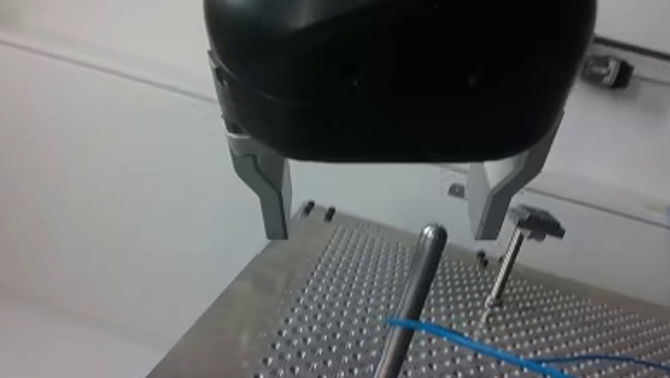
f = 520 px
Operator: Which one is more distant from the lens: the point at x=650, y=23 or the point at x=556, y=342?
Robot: It would be the point at x=650, y=23.
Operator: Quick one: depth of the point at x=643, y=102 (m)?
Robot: 1.25m.
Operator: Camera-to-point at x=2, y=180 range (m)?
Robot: Approximately 1.37m.
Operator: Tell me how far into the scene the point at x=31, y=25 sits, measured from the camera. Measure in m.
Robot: 1.42m or so.
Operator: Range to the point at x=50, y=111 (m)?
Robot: 1.31m from the camera.
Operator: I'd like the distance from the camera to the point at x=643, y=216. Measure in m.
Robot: Maybe 1.11m.
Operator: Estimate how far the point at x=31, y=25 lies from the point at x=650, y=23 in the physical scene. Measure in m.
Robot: Best guess: 1.55m.
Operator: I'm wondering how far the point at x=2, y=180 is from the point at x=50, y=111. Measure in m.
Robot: 0.24m or so.
